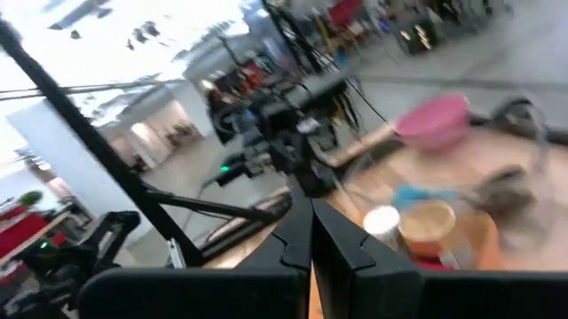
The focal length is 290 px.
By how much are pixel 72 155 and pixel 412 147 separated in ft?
15.106

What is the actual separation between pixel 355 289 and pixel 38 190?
4.517 m

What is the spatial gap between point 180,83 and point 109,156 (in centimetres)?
462.0

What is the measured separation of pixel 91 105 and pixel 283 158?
200.96 inches

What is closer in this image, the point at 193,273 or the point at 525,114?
the point at 193,273

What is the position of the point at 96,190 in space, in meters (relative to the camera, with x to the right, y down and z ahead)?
(-2.668, 0.422, 4.080)

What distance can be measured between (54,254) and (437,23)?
561.3 centimetres

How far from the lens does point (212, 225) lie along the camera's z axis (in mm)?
878

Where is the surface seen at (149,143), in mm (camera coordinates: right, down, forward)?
(-2286, -294, 4900)

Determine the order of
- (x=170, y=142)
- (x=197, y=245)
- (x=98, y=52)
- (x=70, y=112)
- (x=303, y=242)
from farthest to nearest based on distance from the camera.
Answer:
(x=170, y=142)
(x=98, y=52)
(x=197, y=245)
(x=70, y=112)
(x=303, y=242)

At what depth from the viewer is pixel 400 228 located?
321mm

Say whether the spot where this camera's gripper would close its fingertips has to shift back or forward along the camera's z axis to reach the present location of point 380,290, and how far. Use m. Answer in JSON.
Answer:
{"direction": "back", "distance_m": 0.061}

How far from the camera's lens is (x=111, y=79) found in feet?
14.732

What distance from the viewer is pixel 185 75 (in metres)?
4.734

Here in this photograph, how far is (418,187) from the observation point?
21.55 inches

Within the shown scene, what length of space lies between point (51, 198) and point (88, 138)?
4.186m

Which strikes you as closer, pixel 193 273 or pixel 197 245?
pixel 193 273

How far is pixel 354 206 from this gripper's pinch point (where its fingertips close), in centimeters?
52.1

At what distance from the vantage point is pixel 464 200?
1.495 ft

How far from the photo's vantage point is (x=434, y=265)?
0.294 metres

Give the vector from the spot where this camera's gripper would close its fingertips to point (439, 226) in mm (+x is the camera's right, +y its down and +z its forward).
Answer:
(147, 49, 183)

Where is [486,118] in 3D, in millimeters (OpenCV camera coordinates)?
(408, -85, 578)

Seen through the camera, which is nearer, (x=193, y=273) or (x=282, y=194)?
(x=193, y=273)

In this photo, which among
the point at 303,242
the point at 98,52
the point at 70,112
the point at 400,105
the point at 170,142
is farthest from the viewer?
the point at 170,142

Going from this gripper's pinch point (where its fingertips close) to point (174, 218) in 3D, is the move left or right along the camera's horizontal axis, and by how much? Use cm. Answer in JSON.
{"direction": "left", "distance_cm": 28.2}

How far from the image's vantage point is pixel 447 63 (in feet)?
12.466

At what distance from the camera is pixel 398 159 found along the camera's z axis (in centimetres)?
66.9
